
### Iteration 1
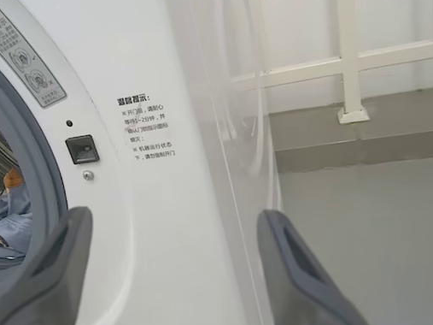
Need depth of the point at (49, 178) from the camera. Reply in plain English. 31.4 centimeters from the camera.
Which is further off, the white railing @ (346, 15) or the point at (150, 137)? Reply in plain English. The white railing @ (346, 15) is deeper.

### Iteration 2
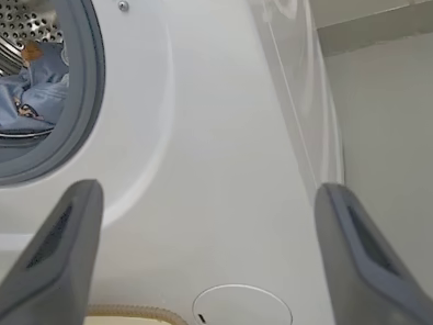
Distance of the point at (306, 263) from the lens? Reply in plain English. Close to 51.0 centimeters.

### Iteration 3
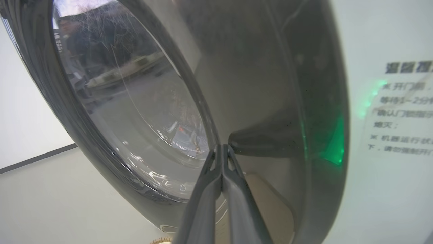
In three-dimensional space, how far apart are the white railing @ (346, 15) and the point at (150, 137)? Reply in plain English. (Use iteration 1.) That's roughly 77.8 centimeters.
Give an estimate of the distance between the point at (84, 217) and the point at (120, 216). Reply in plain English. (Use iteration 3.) My estimate is 17.9 centimeters.

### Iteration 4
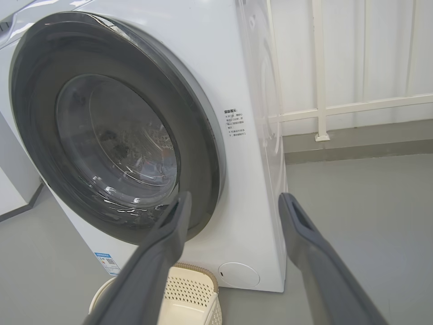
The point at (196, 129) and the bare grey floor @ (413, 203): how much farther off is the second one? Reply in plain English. 34.8 centimeters.

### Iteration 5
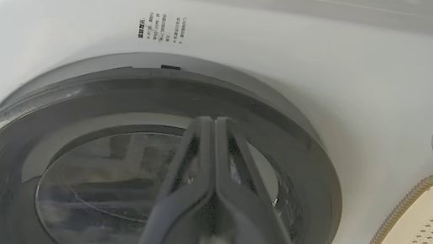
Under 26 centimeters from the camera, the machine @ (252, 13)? no
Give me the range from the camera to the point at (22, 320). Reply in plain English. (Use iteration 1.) The depth is 6.7 centimeters.
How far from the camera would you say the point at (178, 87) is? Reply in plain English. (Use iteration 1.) The depth is 24.9 centimeters.
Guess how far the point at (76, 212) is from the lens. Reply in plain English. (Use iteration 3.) The point at (76, 212) sits about 68.8 centimeters away.
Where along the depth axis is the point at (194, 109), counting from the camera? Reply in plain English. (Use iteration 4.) Around 32.2 centimeters.
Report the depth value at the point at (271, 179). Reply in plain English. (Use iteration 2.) 45.8 centimeters from the camera.
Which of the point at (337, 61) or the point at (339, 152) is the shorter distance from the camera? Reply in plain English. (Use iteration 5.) The point at (337, 61), it seems.
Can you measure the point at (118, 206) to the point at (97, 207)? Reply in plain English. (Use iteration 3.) Estimated: 9.8 centimeters.
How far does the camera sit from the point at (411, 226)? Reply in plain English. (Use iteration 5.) Its depth is about 56.4 centimeters.
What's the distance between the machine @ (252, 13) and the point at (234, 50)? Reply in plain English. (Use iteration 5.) About 4.1 centimeters.
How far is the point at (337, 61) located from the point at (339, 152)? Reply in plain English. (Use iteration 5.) About 13.0 centimeters apart.
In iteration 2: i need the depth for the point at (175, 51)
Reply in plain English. Somewhere near 39.9 centimeters.
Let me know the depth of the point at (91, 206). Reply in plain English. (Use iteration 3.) Somewhere near 69.5 centimeters.
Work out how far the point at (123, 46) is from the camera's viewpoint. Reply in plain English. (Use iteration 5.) I'd say 38.8 centimeters.
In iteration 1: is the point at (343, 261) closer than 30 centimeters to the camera no
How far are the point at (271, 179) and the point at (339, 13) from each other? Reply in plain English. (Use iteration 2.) The distance is about 72.5 centimeters.
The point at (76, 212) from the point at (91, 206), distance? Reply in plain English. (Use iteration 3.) The distance is about 7.1 centimeters.
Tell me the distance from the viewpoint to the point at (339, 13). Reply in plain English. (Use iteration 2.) Somewhere near 107.8 centimeters.
